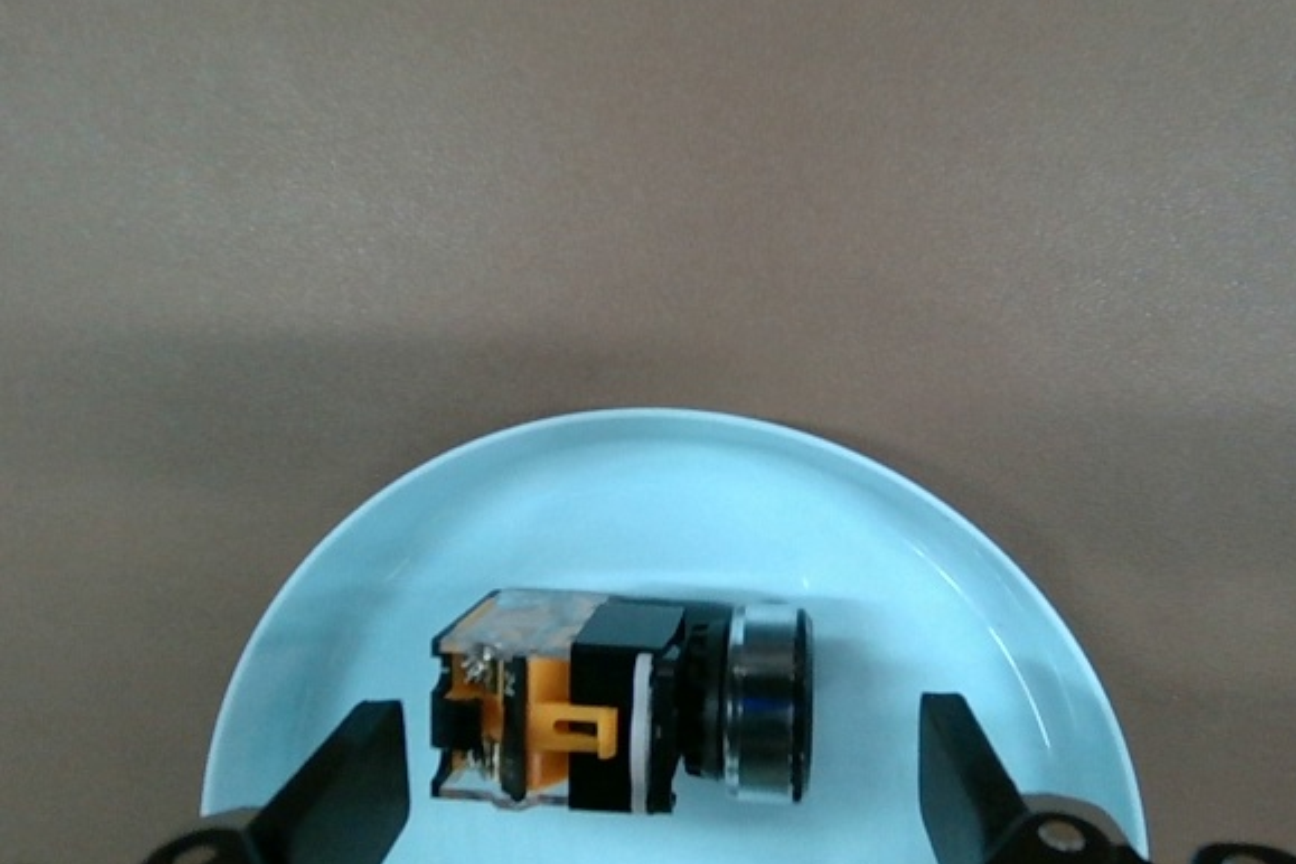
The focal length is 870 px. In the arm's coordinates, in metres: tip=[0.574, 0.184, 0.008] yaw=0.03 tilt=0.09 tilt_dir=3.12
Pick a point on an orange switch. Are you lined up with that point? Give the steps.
Orange switch: at (623, 728)
Going straight down, the gripper lands at: (668, 713)
Gap right in the picture ≈ -0.005 m
Gap up in the picture ≈ 0.005 m
Picture right, in the arm's axes = (cos(yaw), sin(yaw)) = (cos(0.03), sin(0.03)) = (1.000, 0.030)
Picture up, in the arm's axes = (-sin(yaw), cos(yaw)) = (-0.030, 1.000)
Move = gap right × picture right + gap up × picture up = -0.005 × (1.000, 0.030) + 0.005 × (-0.030, 1.000) = (-0.005, 0.005) m
Target = tip + move = (0.574, 0.184) + (-0.005, 0.005) = (0.569, 0.189) m
Length of the move = √((-0.005)² + 0.005²) = 0.007 m
Lined up (within 0.02 m)? 0.007 < 0.02, so yes
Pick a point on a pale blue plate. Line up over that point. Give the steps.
Pale blue plate: at (316, 623)
Going straight down, the gripper lands at: (668, 713)
Gap right in the picture ≈ -0.075 m
Gap up in the picture ≈ 0.013 m
Picture right, in the arm's axes = (cos(yaw), sin(yaw)) = (cos(0.03), sin(0.03)) = (1.000, 0.030)
Picture up, in the arm's axes = (-sin(yaw), cos(yaw)) = (-0.030, 1.000)
Move = gap right × picture right + gap up × picture up = -0.075 × (1.000, 0.030) + 0.013 × (-0.030, 1.000) = (-0.075, 0.011) m
Target = tip + move = (0.574, 0.184) + (-0.075, 0.011) = (0.499, 0.195) m
Length of the move = √((-0.075)² + 0.011²) = 0.076 m
Lined up already (within 0.02 m)? 0.076 ≥ 0.02, so no
